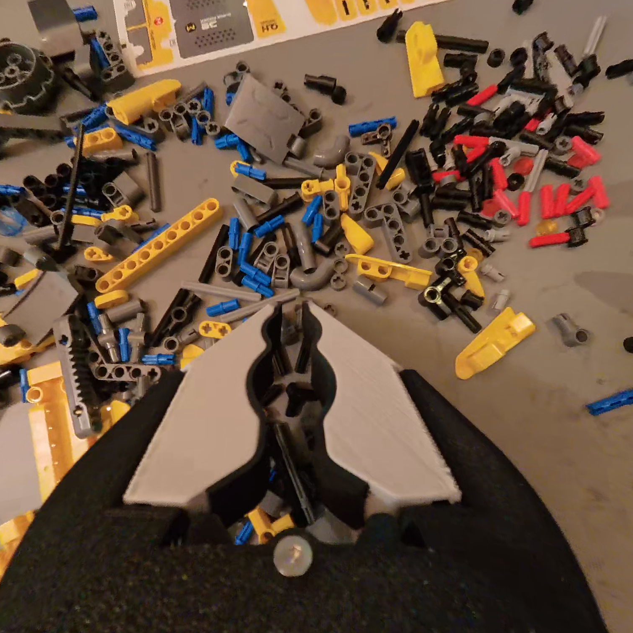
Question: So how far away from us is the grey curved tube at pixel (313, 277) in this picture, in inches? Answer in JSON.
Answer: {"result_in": 6.3}

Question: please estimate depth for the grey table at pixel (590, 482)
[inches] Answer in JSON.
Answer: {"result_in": 5.8}

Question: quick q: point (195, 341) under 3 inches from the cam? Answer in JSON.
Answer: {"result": false}

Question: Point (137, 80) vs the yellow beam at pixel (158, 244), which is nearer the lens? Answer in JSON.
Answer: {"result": "yellow beam at pixel (158, 244)"}

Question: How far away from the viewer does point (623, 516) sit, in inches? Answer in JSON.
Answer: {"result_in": 5.7}

